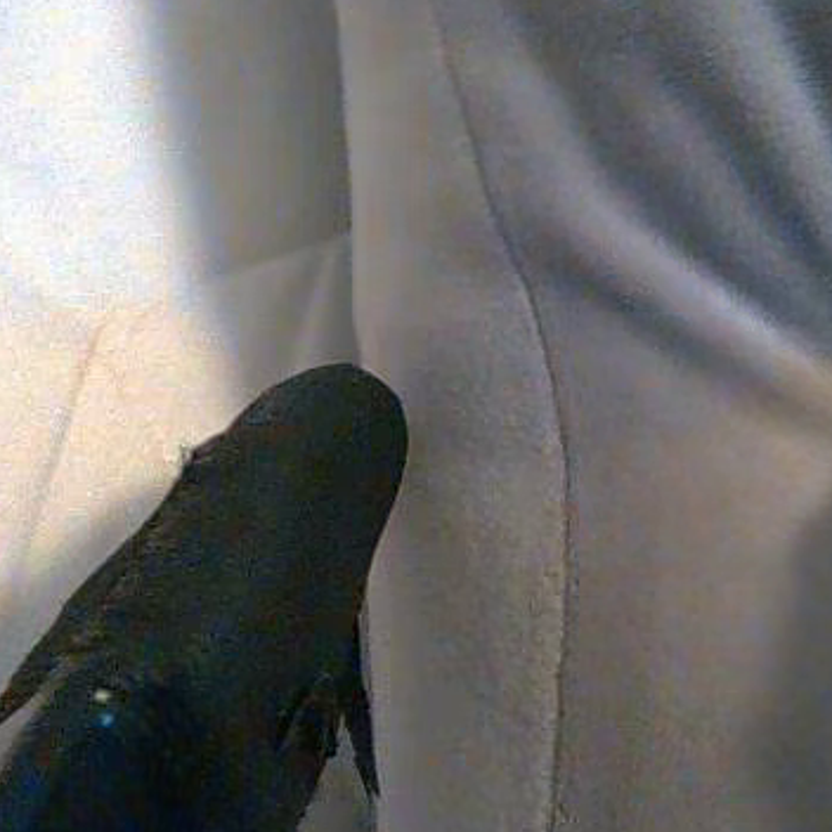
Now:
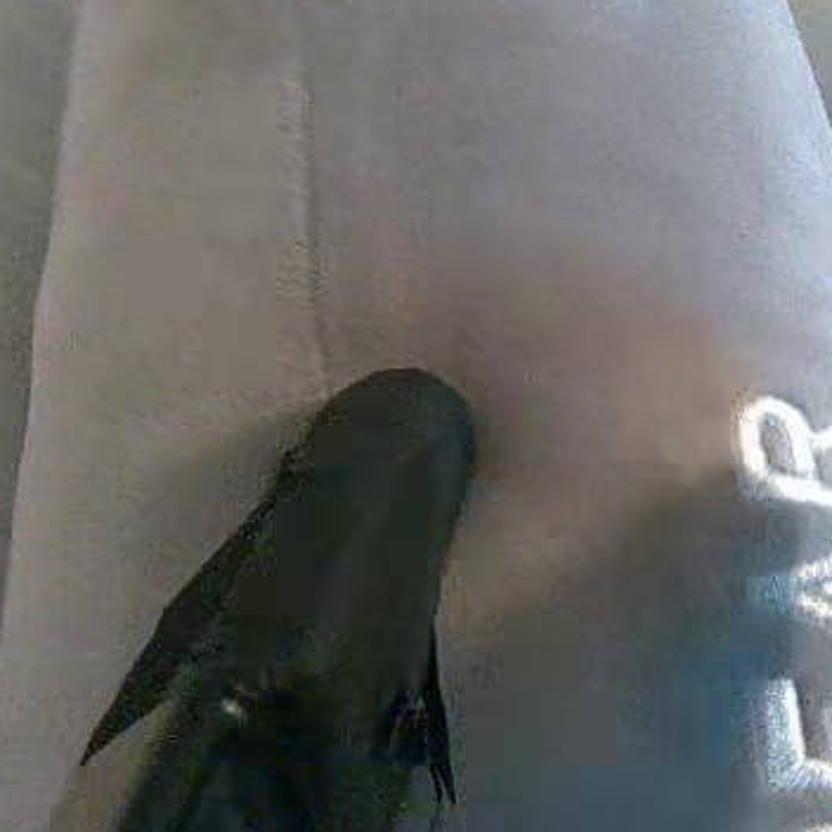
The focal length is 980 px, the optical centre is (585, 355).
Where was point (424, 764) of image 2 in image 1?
on the gripper
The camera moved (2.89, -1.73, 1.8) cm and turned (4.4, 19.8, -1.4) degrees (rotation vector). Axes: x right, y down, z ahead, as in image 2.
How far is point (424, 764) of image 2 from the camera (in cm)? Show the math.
Match in image 1: it moves with the camera, so can't triangulate
Estimated depth ≈ 9.4 cm
